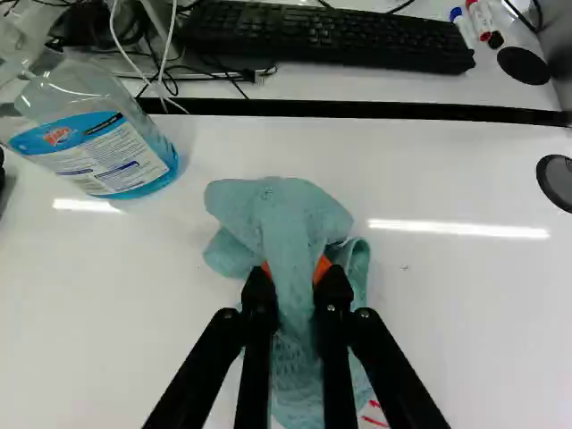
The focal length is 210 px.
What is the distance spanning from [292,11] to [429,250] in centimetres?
41.7

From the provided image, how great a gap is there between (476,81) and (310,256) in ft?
1.38

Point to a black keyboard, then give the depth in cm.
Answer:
(321,35), 31.2 cm

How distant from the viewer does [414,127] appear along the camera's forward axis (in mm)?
304

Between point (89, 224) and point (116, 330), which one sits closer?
point (116, 330)

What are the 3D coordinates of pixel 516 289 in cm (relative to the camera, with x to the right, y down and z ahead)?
(24.8, 7.4, 23.3)

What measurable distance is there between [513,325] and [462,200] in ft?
0.48

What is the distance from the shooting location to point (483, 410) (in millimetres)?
197

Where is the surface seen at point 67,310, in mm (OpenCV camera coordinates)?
(-250, 96, 228)

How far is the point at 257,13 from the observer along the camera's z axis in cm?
33.8

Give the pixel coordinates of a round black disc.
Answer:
[559,181]

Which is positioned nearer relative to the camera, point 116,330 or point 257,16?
point 116,330

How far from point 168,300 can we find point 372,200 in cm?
26.3

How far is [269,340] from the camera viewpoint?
11.1 cm

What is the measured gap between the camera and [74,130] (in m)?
0.17

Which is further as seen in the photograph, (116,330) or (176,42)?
(176,42)

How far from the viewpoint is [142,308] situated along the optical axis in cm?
22.9

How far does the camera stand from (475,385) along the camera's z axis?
0.20m

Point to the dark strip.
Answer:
[349, 109]

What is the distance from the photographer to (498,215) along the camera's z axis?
10.27 inches
